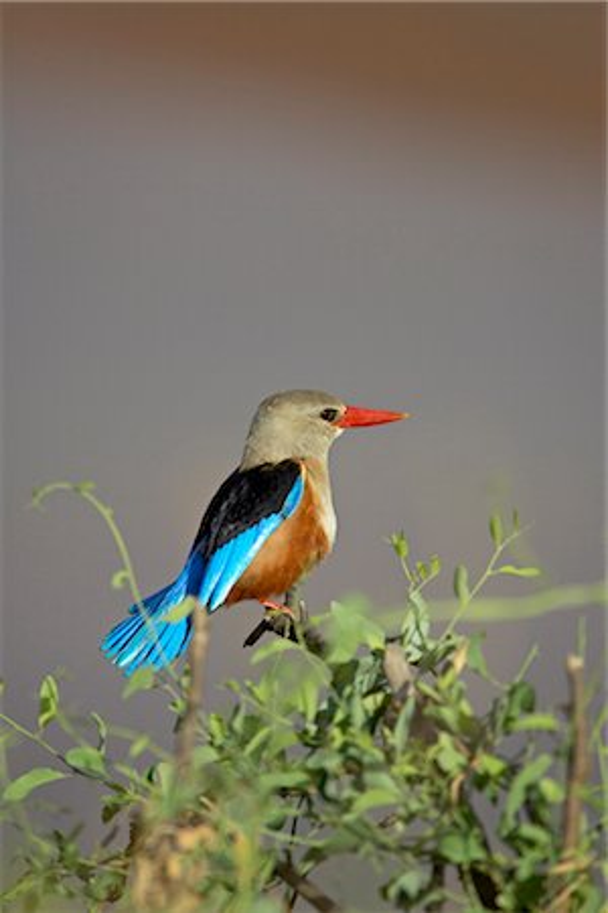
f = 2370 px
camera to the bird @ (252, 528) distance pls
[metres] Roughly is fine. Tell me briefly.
From where the picture was taken, the bird @ (252, 528) is about 1.19 metres away.

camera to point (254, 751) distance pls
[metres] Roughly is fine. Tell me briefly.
From where the picture was taken, point (254, 751) is about 0.70 metres away.

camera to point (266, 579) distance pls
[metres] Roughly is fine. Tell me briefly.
From where the picture was taken, point (266, 579) is about 1.21 metres away.

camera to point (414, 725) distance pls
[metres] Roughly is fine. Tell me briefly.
From where the picture was taken, point (414, 725) is about 0.69 metres away.

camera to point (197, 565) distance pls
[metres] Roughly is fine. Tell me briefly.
From where the picture was taken, point (197, 565) is about 1.15 metres away.

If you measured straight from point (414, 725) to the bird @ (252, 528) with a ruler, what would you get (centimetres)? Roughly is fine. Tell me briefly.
The 3D distance between point (414, 725) and the bird @ (252, 528) comes to 50 centimetres.

